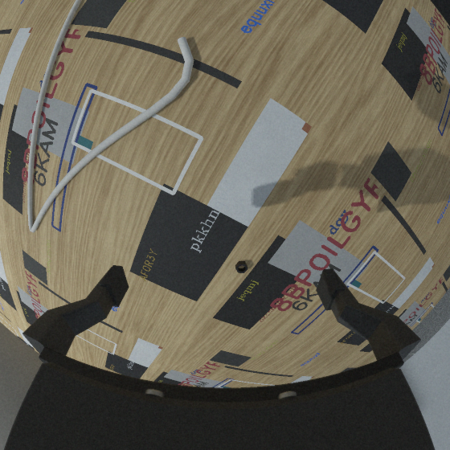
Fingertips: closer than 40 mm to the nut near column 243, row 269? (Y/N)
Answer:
N
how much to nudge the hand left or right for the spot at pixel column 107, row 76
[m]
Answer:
0.090 m to the left
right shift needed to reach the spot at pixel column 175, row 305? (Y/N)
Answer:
N
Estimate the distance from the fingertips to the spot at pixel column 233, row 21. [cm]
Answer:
Around 17.7 cm
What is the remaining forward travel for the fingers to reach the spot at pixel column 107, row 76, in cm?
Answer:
Around 7.1 cm
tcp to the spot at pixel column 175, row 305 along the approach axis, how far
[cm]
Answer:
Around 7.0 cm
